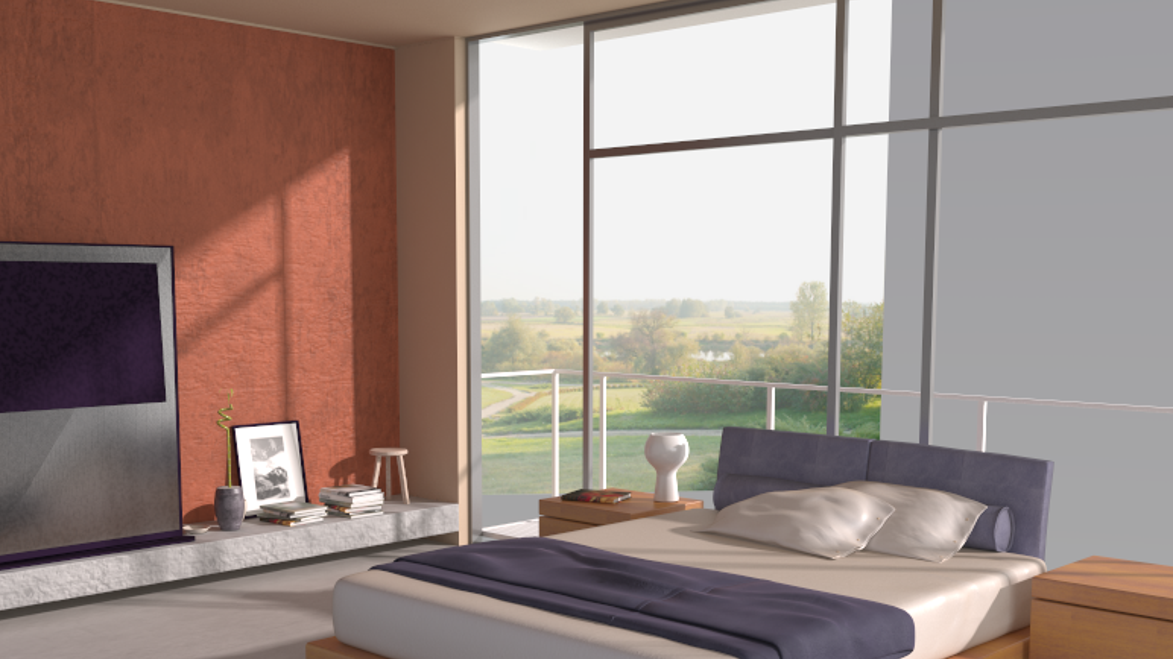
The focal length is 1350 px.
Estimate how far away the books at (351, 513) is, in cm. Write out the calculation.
Endpoints: (327, 513), (383, 513)
Actual size ≈ 33.9 cm
Size in pixels = 383 - 327 = 56 px
Depth = focal length · actual size / size in pixels = 1350 · 33.9 / 56 = 817.2 cm
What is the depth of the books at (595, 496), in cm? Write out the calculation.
Endpoints: (559, 495), (631, 495)
Actual size ≈ 36.9 cm
Size in pixels = 631 - 559 = 72 px
Depth = focal length · actual size / size in pixels = 1350 · 36.9 / 72 = 691.9 cm
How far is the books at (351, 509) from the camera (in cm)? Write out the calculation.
Endpoints: (326, 510), (382, 509)
Actual size ≈ 33.9 cm
Size in pixels = √((382 - 326)² + (510 - 509)²) = 56 px
Depth = focal length · actual size / size in pixels = 1350 · 33.9 / 56 = 817.2 cm
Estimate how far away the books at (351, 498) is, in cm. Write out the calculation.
Endpoints: (319, 497), (384, 497)
Actual size ≈ 39.6 cm
Size in pixels = 384 - 319 = 65 px
Depth = focal length · actual size / size in pixels = 1350 · 39.6 / 65 = 822.5 cm
